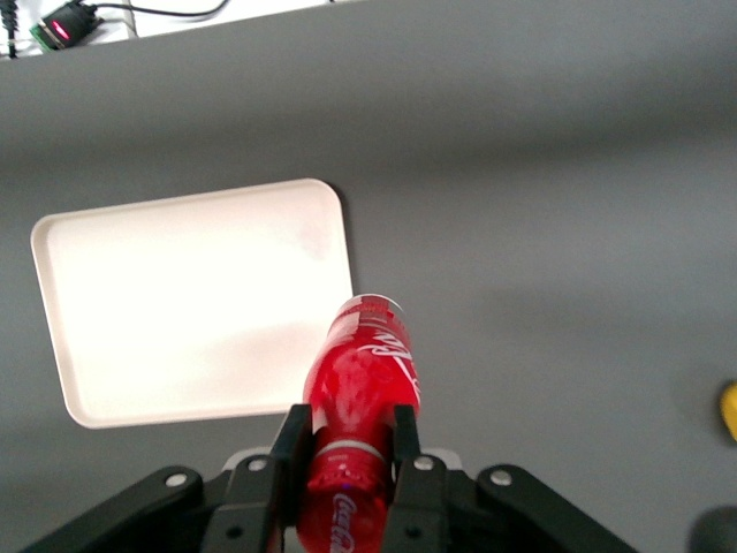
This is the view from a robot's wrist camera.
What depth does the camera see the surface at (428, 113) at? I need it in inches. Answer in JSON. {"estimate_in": 19.3}
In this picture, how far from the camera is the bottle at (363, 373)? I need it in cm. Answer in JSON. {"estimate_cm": 17.8}
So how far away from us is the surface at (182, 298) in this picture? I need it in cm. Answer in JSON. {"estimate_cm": 52.8}
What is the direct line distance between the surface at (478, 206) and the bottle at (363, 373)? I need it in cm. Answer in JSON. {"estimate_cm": 36.1}
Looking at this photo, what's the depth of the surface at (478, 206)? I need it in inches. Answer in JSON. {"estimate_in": 19.6}
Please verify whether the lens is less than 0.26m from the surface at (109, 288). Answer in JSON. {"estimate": false}
